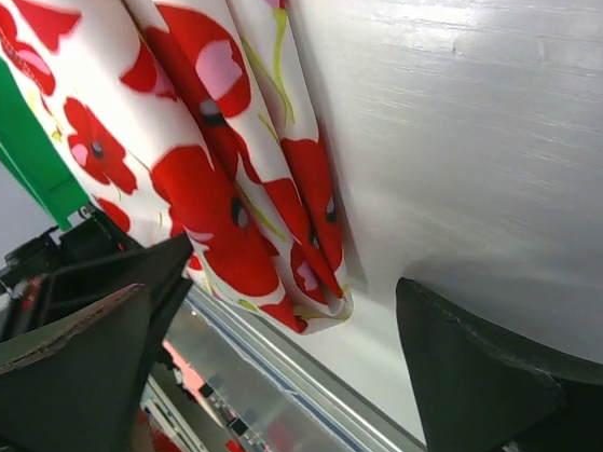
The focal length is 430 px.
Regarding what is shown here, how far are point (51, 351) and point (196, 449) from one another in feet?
6.945

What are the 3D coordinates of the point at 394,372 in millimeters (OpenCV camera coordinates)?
(44, 70, 202)

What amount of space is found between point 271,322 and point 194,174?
0.653 ft

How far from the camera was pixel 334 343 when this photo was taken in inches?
9.26

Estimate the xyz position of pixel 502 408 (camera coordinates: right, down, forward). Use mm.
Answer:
(36, 33, 76)

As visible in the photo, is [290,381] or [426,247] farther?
[290,381]

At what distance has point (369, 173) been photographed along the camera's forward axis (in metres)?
0.131

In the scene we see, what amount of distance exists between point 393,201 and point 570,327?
2.23 inches

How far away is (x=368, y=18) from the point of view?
0.325ft

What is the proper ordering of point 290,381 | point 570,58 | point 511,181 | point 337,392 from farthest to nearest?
1. point 290,381
2. point 337,392
3. point 511,181
4. point 570,58

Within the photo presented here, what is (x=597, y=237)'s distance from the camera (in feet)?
0.295

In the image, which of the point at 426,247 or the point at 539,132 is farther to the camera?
the point at 426,247

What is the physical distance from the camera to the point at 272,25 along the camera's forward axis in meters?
0.113

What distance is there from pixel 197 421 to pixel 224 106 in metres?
2.108

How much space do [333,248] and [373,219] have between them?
2.0cm

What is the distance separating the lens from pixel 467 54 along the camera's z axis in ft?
0.286

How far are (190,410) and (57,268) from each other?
1707 mm

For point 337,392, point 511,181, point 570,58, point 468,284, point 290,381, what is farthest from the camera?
point 290,381

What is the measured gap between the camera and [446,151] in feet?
0.345

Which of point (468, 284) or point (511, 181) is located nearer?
point (511, 181)

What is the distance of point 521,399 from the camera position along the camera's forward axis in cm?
7.0

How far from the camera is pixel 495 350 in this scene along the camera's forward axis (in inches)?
3.34

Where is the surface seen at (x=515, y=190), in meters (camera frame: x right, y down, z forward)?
(0.048, -0.008, 0.098)
